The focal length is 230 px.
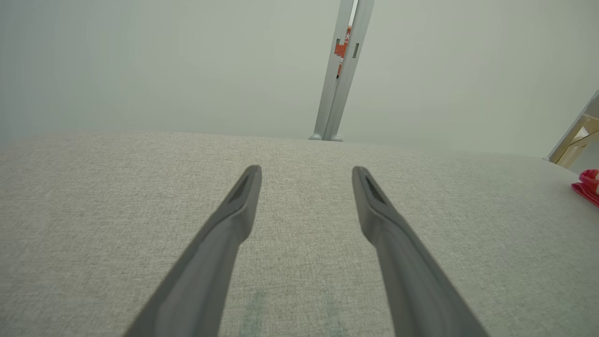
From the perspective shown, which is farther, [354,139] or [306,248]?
[354,139]

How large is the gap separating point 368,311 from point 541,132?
1.122 m

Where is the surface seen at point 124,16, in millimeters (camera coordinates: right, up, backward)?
(-384, 307, -468)

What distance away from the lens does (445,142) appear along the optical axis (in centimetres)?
79.3

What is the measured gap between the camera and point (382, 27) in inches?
22.20

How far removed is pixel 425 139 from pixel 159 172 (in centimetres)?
78.5

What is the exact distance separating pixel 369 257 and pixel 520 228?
0.661 ft

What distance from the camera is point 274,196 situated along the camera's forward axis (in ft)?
0.756

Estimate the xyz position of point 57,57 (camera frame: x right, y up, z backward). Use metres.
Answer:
(-0.563, 0.232, -0.484)

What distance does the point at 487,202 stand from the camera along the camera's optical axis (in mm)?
284

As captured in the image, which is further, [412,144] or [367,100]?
[412,144]

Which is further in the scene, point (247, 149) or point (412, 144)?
point (412, 144)

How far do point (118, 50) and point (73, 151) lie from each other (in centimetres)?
37.8

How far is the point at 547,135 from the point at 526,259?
3.244 feet

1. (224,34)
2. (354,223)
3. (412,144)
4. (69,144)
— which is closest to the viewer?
(354,223)

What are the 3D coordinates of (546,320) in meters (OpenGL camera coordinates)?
(0.188, -0.126, -0.162)

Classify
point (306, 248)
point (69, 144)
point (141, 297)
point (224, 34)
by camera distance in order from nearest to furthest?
point (141, 297), point (306, 248), point (69, 144), point (224, 34)

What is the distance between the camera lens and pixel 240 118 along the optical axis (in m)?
0.632

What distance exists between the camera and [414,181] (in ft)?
0.973

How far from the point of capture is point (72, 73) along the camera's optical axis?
507 mm

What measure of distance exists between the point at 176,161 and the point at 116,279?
0.141 metres

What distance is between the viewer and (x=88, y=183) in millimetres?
209

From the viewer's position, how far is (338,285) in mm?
163
